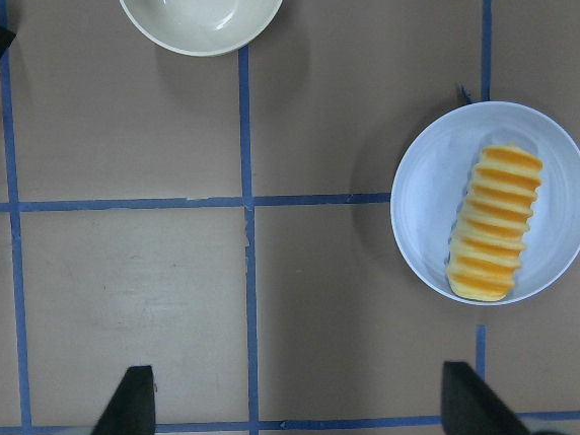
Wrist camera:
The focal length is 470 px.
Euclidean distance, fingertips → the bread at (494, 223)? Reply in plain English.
The separation between the fingertips and the bread at (494, 223) measures 13.9 inches.
